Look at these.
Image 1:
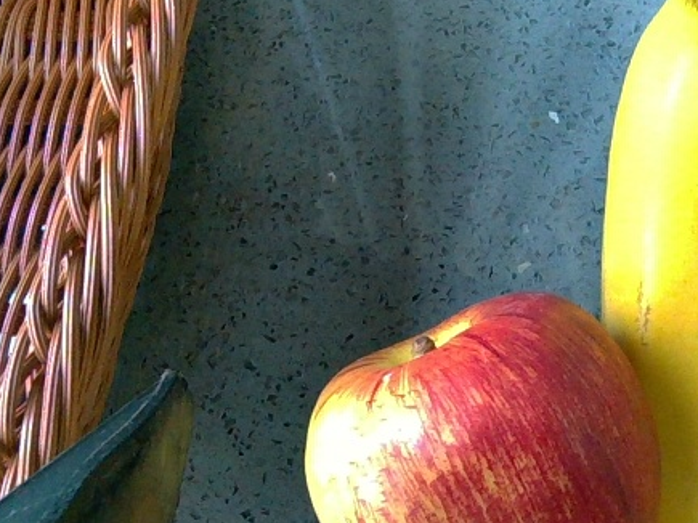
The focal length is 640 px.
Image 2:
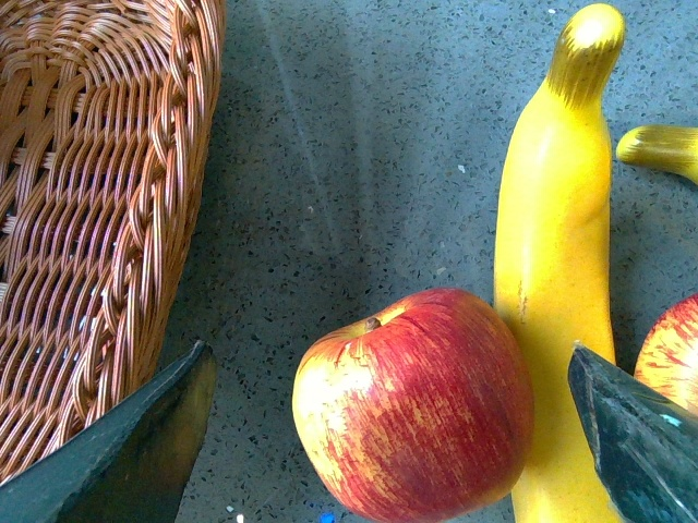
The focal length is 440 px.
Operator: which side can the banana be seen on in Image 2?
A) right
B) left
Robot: A
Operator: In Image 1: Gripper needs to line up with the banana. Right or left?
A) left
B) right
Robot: B
